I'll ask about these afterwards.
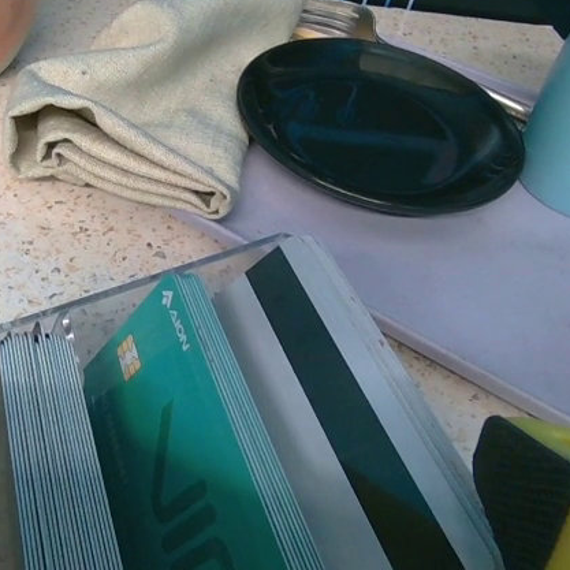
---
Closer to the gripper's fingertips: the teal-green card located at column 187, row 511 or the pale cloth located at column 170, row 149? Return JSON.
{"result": "teal-green card"}
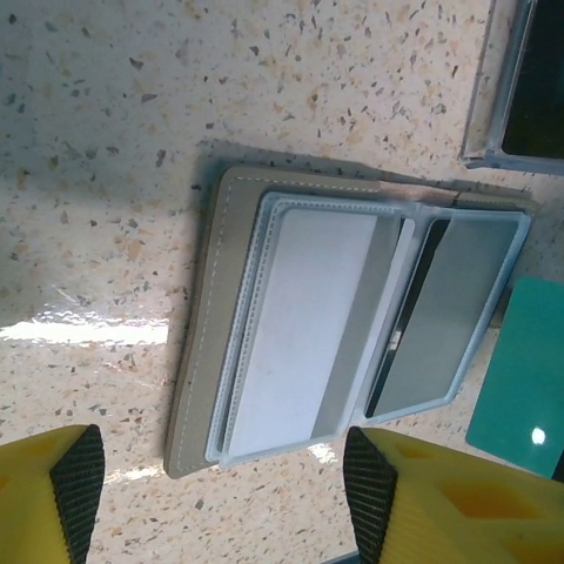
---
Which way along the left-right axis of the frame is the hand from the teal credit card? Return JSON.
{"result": "left"}
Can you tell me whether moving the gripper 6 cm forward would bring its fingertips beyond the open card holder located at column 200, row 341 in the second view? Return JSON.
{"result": true}
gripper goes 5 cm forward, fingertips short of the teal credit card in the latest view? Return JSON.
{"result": true}
